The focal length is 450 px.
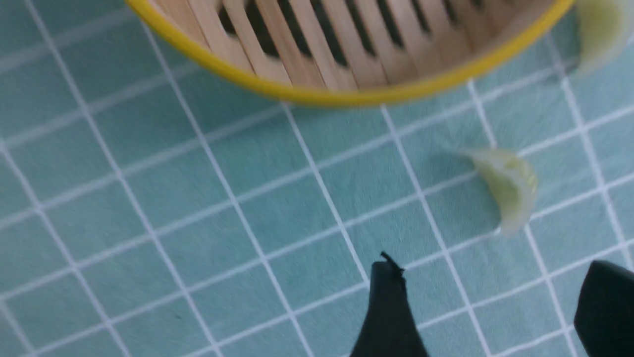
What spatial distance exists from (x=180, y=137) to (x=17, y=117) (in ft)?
0.300

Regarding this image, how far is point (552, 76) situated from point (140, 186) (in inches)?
10.10

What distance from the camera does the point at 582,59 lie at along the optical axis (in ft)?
0.905

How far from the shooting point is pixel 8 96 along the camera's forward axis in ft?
0.836

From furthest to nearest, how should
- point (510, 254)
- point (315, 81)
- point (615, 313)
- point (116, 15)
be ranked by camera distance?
point (510, 254) → point (116, 15) → point (315, 81) → point (615, 313)

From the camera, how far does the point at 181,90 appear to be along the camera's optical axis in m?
0.261

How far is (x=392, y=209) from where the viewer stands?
0.896 feet

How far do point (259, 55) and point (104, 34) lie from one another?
0.096 meters

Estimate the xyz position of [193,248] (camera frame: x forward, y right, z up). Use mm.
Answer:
(269, -76, -38)

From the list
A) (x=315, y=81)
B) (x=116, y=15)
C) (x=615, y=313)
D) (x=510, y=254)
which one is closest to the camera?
(x=615, y=313)

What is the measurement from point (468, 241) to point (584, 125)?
0.101 meters

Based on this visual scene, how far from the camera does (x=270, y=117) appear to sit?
0.264 metres

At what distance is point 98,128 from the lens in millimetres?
260

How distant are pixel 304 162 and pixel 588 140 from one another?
0.177 meters

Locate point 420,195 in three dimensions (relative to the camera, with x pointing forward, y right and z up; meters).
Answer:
(0.274, 0.061, -0.007)

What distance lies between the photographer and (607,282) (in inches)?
4.12

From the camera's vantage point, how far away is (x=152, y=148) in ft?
0.861

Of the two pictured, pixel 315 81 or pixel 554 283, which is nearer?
pixel 315 81

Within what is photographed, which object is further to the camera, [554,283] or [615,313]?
[554,283]

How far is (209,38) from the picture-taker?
230 millimetres

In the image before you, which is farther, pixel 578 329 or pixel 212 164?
pixel 212 164

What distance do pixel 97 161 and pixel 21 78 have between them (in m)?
0.062

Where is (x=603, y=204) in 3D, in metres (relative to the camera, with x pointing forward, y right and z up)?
(0.282, 0.178, -0.013)
